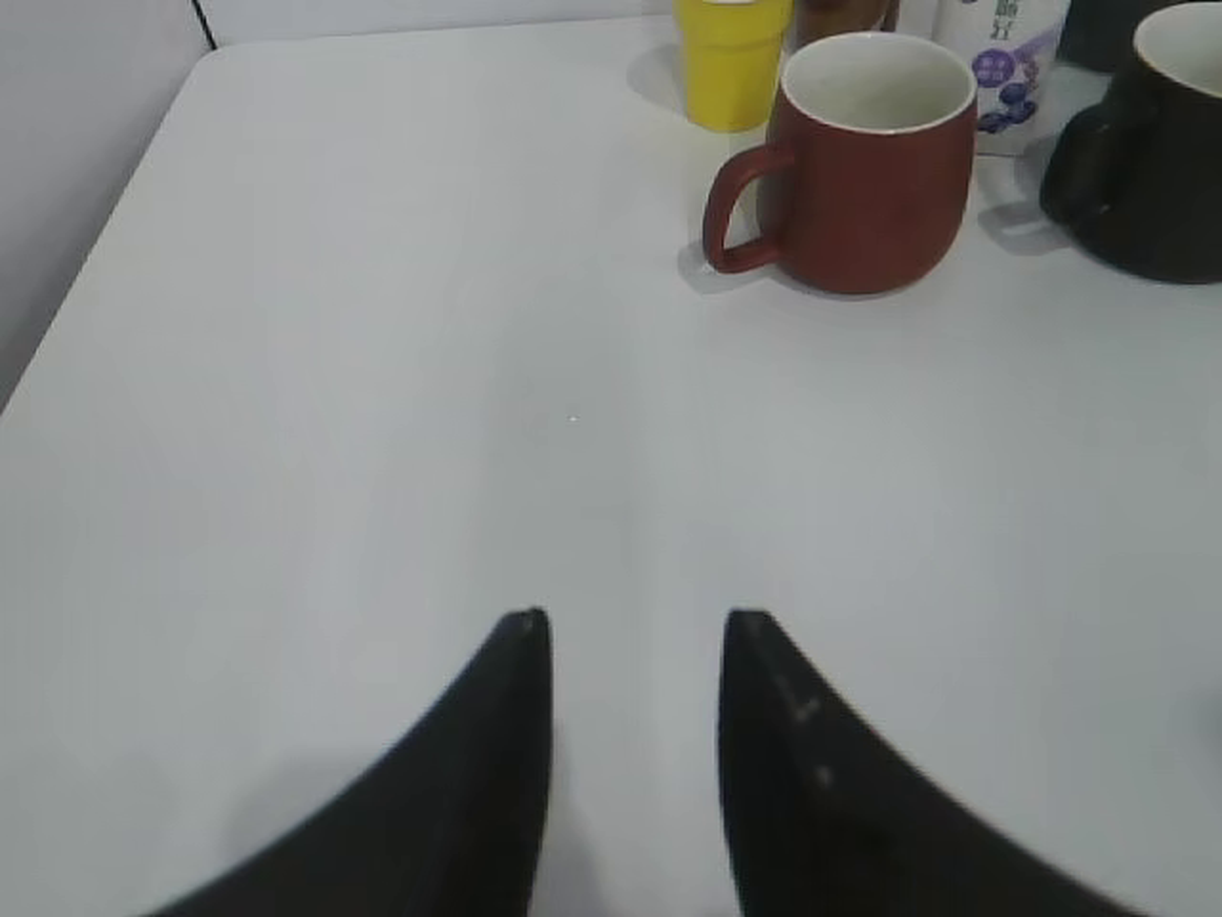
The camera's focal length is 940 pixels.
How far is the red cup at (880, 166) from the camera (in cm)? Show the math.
True size ≈ 8.5 cm
Opposite edges: (766, 143), (968, 184)
Apparent size = √((968 - 766)² + (184 - 143)²) = 206 px
Distance = focal length × true size / apparent size = 940 × 8.5 / 206 = 38.8 cm
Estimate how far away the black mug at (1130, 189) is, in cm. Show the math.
True size ≈ 9.5 cm
Opposite edges: (1130, 41), (1130, 274)
Apparent size = 274 - 41 = 233 px
Distance = focal length × true size / apparent size = 940 × 9.5 / 233 = 38.3 cm
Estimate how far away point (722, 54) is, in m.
0.474
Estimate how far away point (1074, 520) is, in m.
0.329
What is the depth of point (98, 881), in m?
0.267
